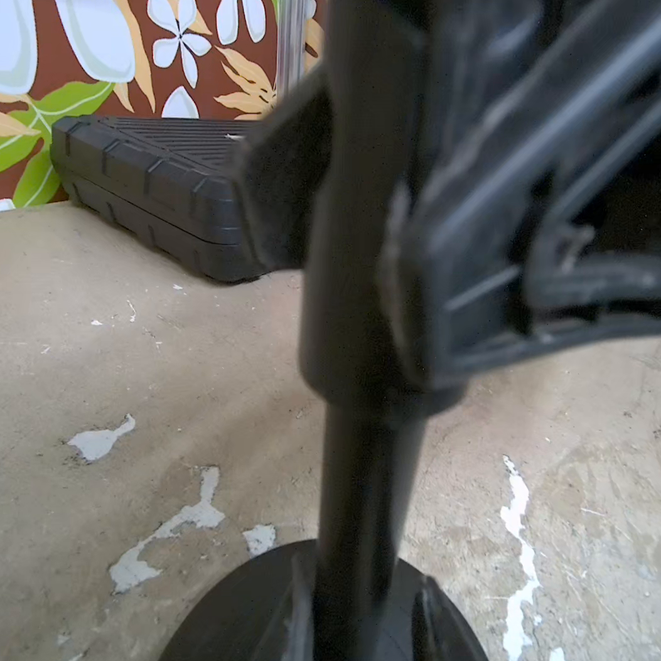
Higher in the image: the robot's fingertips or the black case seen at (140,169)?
The black case seen at (140,169).
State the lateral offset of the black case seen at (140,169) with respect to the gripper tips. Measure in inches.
Left: 7.4 inches.
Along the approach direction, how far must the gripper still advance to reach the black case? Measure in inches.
Around 12.5 inches.
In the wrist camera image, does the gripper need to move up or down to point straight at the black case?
Up.
